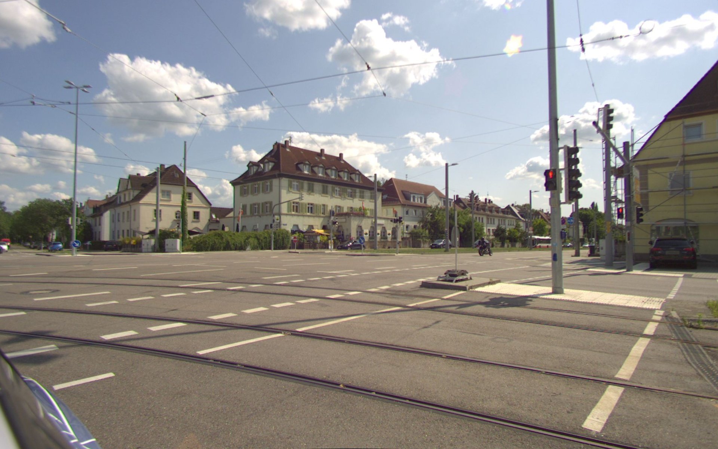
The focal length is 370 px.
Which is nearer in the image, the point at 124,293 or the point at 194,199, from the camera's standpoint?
the point at 124,293

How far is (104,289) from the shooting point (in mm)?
9520

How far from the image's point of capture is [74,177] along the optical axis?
31.7m

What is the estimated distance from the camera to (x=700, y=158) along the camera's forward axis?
73.9 feet

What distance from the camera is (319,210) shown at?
56678mm

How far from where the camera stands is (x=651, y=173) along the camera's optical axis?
945 inches

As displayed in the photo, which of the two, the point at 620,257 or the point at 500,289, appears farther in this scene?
the point at 620,257

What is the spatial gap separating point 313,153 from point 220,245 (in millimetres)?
28259

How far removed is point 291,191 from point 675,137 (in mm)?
41359

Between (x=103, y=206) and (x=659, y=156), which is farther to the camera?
(x=103, y=206)

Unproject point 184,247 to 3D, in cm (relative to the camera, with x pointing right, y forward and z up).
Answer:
(-1919, 4249, -265)

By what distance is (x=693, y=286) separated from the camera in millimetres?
12504

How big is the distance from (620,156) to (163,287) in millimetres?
19509

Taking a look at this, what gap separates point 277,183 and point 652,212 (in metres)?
41.4

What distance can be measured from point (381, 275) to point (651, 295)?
25.4 feet

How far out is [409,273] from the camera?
49.3ft

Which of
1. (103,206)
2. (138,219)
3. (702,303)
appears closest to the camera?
(702,303)

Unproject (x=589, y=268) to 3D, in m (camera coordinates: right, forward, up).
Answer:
(12.64, 20.02, -2.38)

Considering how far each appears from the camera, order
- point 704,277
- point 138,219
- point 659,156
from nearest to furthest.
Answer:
point 704,277, point 659,156, point 138,219

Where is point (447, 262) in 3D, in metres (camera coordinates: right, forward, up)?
(5.86, 23.32, -2.39)

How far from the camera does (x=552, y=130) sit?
31.9ft

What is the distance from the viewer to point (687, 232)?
22.4 m

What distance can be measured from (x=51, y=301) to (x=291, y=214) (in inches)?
1777
